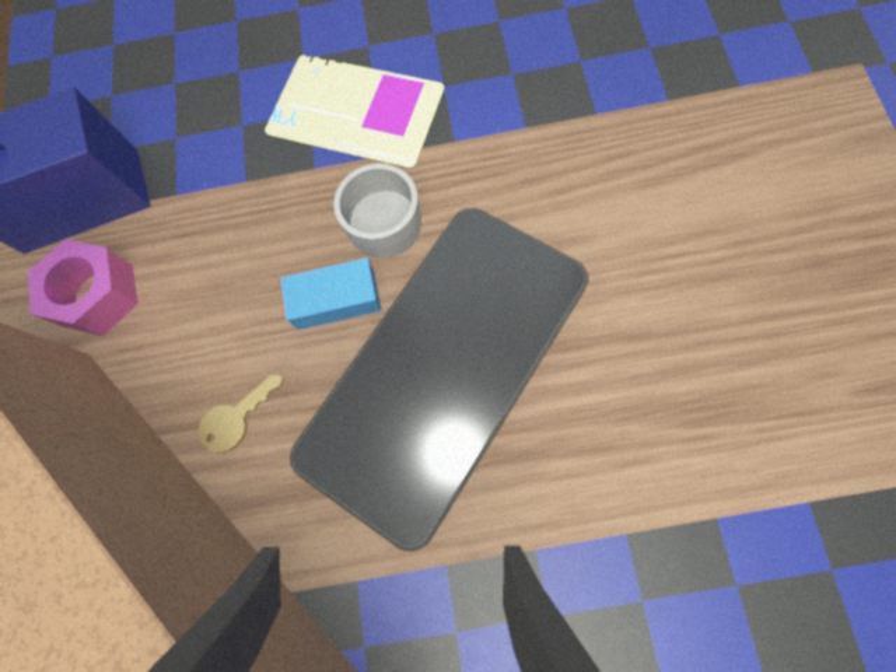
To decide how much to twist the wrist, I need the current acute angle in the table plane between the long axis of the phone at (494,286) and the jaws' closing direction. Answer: ~57°
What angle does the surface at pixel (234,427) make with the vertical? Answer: ~90°
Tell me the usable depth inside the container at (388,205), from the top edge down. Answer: ~2 cm
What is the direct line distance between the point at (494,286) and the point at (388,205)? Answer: ~7 cm
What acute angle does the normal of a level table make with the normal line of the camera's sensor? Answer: ~17°
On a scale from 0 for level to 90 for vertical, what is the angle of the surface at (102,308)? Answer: ~89°
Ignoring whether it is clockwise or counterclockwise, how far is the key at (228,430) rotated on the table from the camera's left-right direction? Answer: ~34°
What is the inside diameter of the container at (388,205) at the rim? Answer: ~3 cm
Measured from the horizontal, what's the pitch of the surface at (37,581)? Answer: ~0°
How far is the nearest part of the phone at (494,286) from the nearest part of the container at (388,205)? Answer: ~1 cm
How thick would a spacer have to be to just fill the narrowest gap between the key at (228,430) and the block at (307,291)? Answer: ~2 cm
